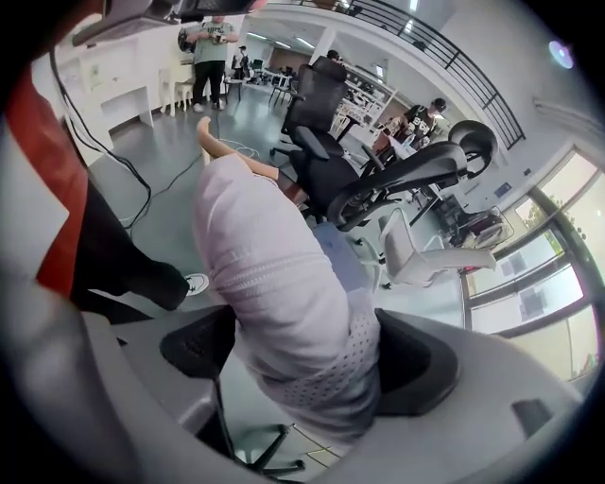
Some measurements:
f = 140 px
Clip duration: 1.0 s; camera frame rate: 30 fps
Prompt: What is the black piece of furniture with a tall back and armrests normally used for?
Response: Sitting at a desk

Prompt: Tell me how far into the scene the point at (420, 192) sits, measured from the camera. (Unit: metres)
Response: 2.841

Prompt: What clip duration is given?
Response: 1.0 s

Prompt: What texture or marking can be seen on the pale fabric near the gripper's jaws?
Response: The pale fabric has a patch of small dots or perforations.

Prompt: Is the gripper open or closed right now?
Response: Open, around pale fabric

